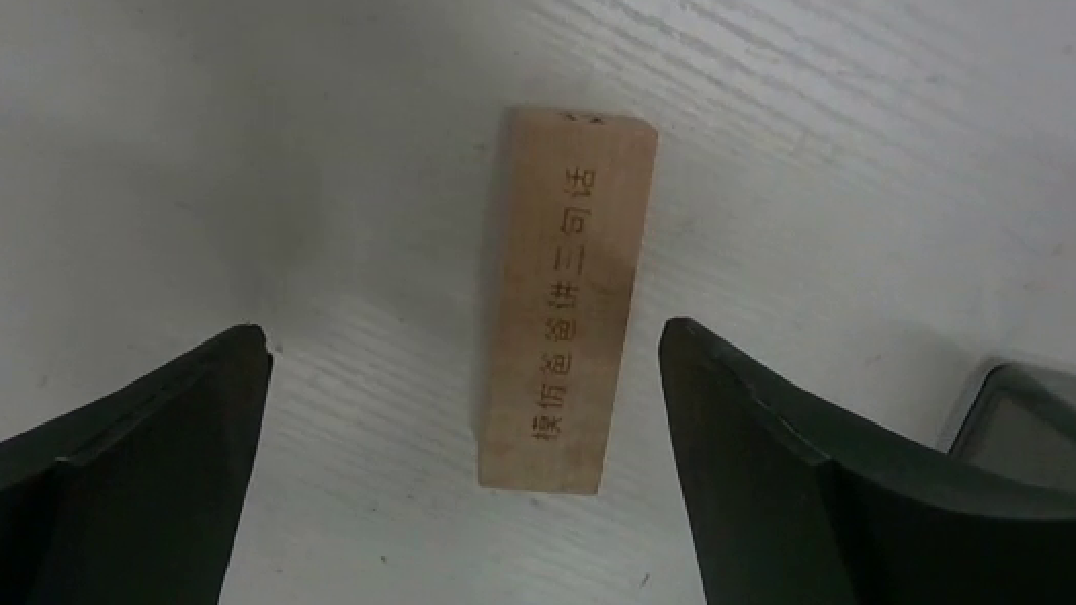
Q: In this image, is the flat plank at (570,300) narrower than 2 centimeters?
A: Nope.
